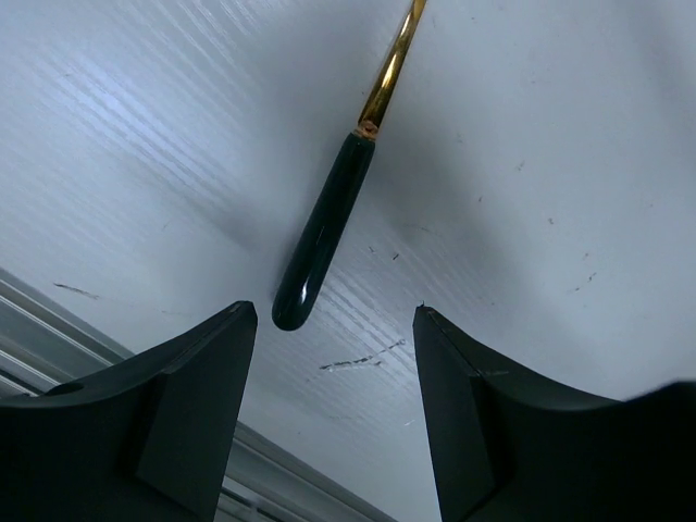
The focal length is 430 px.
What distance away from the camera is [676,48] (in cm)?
13.7

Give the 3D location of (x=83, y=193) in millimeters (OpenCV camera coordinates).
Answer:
(-95, -26, 152)

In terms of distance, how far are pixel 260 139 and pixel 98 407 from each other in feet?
0.35

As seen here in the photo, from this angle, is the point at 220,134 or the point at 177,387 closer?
the point at 177,387

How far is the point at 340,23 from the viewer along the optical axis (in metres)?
0.13

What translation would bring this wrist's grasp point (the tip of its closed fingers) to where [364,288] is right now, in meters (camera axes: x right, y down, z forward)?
(0.013, -0.007, 0.026)

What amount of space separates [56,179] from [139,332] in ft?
0.22

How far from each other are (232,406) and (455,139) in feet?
0.37

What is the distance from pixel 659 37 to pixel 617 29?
0.049 feet

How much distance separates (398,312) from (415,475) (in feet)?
0.36

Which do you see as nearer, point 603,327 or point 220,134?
point 220,134

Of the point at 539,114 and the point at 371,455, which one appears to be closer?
the point at 539,114

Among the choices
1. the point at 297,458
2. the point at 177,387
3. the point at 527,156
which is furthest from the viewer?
the point at 297,458

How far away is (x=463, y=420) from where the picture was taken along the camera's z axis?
83mm

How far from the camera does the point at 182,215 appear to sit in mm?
158

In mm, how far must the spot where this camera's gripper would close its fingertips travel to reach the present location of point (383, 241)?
36

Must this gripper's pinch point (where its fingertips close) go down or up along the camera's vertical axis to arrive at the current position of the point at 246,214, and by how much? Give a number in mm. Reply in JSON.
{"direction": "up", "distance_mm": 35}

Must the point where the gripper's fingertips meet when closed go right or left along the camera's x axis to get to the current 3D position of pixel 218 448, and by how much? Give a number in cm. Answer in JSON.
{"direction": "left", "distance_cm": 2.8}

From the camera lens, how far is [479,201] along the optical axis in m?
0.16

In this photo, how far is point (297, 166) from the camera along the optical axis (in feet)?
0.49

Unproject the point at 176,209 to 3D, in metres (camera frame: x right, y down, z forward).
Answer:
(-0.063, -0.020, 0.156)

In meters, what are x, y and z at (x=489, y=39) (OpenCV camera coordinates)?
(0.045, -0.071, 0.134)

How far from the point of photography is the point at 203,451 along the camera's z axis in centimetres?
10.0

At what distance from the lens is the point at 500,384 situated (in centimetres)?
7.7

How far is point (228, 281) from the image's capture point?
0.562 ft

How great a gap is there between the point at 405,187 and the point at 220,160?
66 mm

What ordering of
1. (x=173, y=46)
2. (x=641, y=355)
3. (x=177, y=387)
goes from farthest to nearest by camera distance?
1. (x=641, y=355)
2. (x=173, y=46)
3. (x=177, y=387)
